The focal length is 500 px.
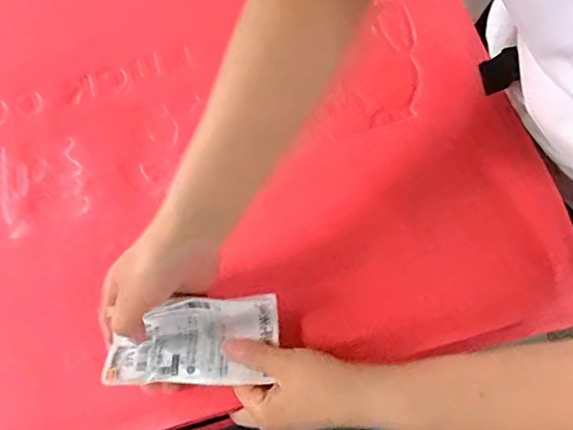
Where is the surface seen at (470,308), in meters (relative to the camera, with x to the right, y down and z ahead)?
(0.150, 0.076, 0.407)

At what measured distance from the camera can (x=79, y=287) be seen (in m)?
0.46

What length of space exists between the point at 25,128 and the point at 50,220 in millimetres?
107

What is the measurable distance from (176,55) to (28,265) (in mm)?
254

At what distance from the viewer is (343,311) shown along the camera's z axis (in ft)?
1.34

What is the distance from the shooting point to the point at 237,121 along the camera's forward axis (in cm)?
34.0

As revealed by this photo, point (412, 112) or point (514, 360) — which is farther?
point (412, 112)

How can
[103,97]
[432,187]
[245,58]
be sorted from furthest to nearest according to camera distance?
1. [103,97]
2. [432,187]
3. [245,58]

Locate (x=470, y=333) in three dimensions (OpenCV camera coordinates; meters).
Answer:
(0.145, 0.094, 0.396)

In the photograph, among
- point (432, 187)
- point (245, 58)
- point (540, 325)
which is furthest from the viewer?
point (432, 187)

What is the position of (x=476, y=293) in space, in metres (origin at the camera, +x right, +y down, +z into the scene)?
(0.156, 0.065, 0.413)

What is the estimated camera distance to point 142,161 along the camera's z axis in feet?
1.65

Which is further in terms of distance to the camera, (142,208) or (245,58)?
(142,208)

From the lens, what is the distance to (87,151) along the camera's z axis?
511 mm

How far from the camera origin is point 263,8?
0.32 m

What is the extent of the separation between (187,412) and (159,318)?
0.07m

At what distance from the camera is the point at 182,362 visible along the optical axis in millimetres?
379

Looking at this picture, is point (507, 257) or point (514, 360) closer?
point (514, 360)

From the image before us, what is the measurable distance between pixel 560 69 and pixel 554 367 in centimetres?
18.3

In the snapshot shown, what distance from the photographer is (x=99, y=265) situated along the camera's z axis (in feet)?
1.53

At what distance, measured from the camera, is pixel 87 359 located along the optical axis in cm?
42.2

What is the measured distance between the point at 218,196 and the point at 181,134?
186 millimetres

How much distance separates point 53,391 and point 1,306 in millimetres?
100
